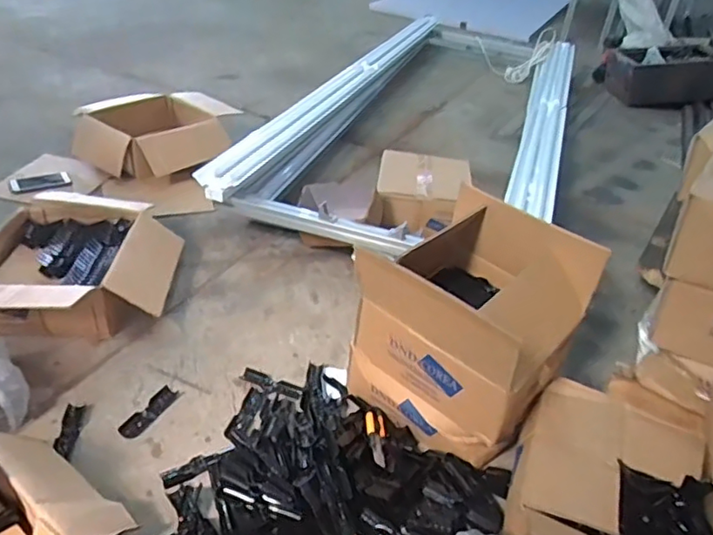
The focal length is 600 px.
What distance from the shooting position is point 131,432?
1068 mm

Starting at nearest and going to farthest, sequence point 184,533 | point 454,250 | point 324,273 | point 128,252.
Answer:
1. point 184,533
2. point 454,250
3. point 128,252
4. point 324,273

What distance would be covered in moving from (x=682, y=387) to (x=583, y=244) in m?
0.29

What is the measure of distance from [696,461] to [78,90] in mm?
2392

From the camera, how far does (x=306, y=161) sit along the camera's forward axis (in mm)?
1883

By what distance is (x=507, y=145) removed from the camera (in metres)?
2.26

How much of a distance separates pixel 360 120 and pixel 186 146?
0.67m

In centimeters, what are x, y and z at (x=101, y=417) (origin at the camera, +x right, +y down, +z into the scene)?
(-46.0, 27.1, 108.2)

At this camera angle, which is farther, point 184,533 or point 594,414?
point 594,414

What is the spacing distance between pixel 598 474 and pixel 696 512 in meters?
0.15

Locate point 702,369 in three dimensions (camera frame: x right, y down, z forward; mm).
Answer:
(564, 166, 961)

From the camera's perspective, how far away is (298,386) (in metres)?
1.19

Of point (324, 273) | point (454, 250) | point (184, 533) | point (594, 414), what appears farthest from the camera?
point (324, 273)

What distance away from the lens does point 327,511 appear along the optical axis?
913 millimetres

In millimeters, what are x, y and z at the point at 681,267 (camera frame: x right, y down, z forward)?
(493, 1, 897)

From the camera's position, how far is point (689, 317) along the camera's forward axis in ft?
3.06

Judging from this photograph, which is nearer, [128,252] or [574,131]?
[128,252]

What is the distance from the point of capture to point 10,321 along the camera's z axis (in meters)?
1.21

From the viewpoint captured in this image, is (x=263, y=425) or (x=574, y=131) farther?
(x=574, y=131)

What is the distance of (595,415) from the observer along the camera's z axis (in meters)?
1.03

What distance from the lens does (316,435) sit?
103.8 cm

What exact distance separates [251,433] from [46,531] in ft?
1.50

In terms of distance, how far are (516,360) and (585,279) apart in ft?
0.84
